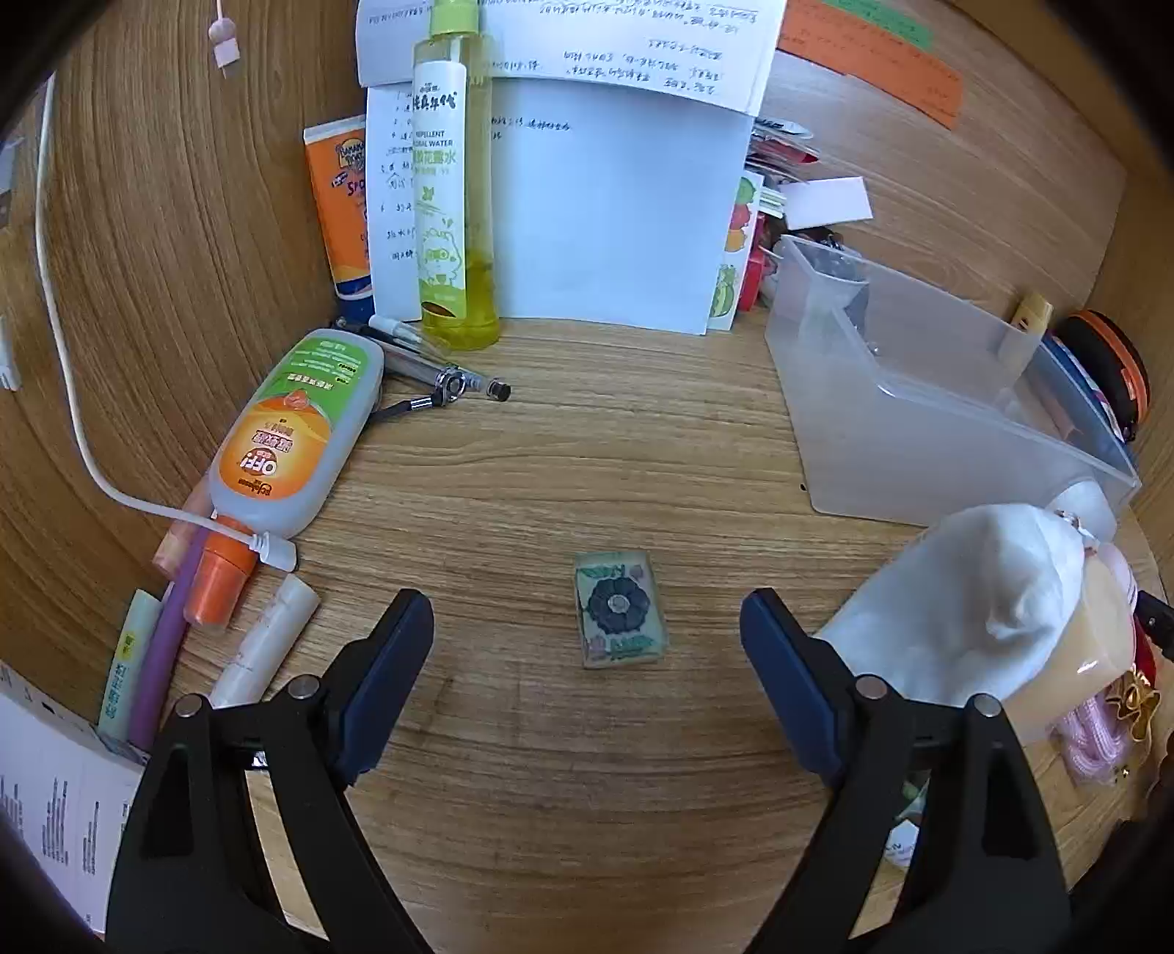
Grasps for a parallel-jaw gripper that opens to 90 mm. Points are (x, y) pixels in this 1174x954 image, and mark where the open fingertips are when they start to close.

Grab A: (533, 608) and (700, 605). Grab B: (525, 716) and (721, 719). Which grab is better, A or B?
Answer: A

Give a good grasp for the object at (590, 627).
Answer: [[542, 617], [688, 606]]

